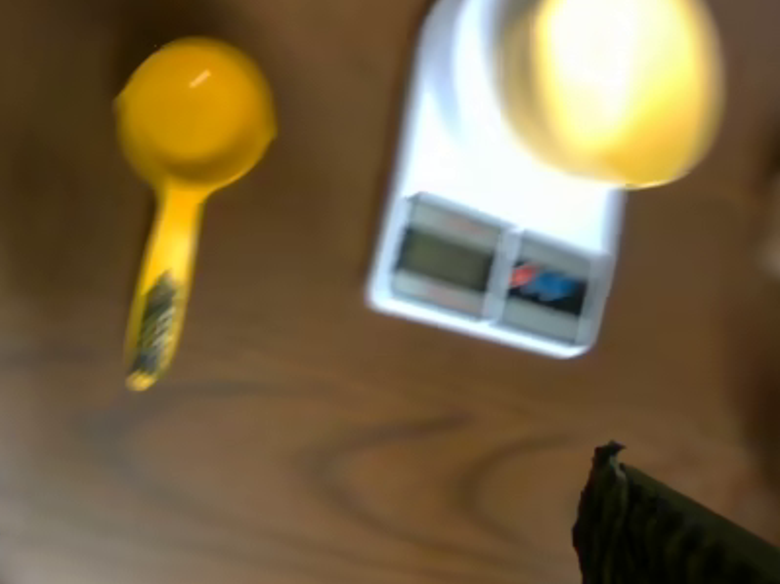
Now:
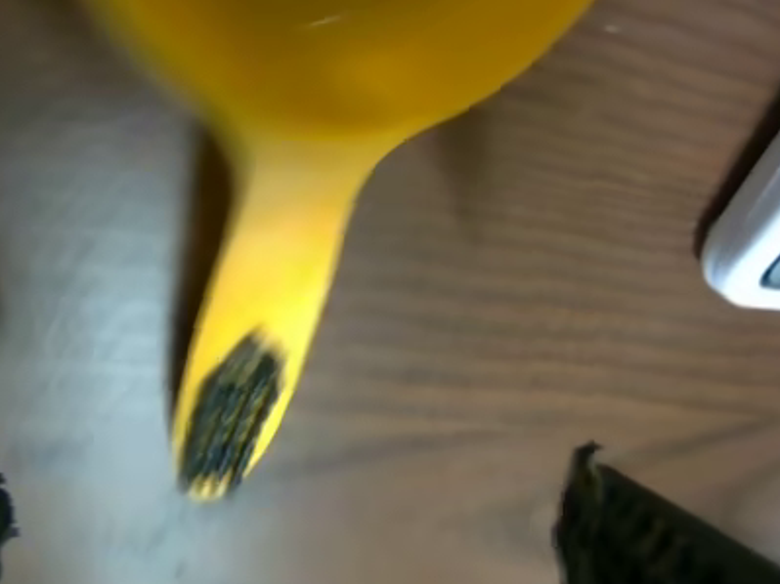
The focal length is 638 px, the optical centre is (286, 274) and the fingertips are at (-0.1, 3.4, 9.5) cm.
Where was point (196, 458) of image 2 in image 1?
[139, 353]
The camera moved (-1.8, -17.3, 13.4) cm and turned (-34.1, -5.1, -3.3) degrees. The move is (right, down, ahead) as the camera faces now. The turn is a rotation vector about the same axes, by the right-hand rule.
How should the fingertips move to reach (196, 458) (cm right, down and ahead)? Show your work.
Same point in image 1: (139, 353)
Lens distortion: small
Without the rotation = (139, 353) rotated by (34.1, 5.1, 3.3) degrees = (193, -58)
Disparity in y = -58 − 458 = -516 px
Pixels from centre = -58 − 274 = -332 px
Depth = (focal length × move down − pixels from centre × move ahead) ÷ disparity = (638 × (-17.3) − (-332) × 13.4) ÷ (-516) = (-11037.4 − (-4448.8)) ÷ (-516) = -6588.6 ÷ (-516) = 12.8 cm
Right of the camera = (x − centre x) × depth ÷ focal length = (196 − 286) × 12.8 ÷ 638 = -1.8 cm
Down from the camera = (y − centre y) × depth ÷ focal length = (458 − 274) × 12.8 ÷ 638 = 3.7 cm
From the fingertips = (right, down, depth) − fingertips = (-1.8, 3.7, 12.8) − (-0.1, 3.4, 9.5) = (-1.7, 0.3, 3.3) cm
Between the fingers? no
